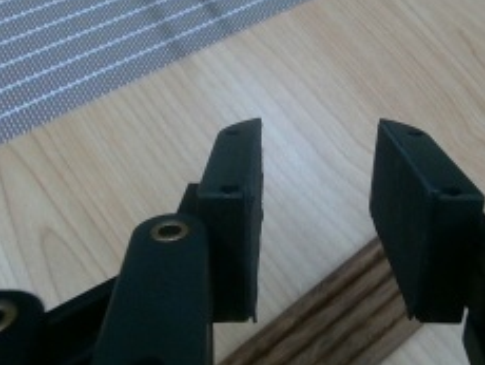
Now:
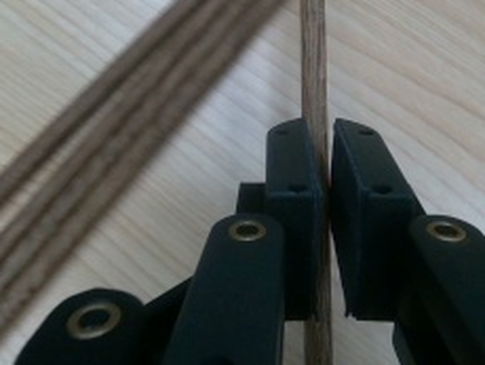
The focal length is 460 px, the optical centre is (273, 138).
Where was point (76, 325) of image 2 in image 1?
on the gripper
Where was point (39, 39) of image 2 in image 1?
hidden
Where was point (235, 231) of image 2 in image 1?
on the gripper
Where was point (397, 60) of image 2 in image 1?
out of view
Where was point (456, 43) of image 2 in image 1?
out of view
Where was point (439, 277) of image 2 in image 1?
on the gripper
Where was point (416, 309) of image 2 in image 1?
on the gripper
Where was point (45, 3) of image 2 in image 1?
hidden
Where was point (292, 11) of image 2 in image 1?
hidden
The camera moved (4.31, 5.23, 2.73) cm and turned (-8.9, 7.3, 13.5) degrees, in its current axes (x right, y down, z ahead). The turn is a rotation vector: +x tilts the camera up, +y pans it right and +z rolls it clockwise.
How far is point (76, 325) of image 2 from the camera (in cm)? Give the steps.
Match in image 1: it moves with the camera, so can't triangulate
Depth ≈ 5.7 cm
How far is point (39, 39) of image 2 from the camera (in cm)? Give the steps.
Match in image 1: hidden, so can't triangulate
Depth ≈ 15.0 cm
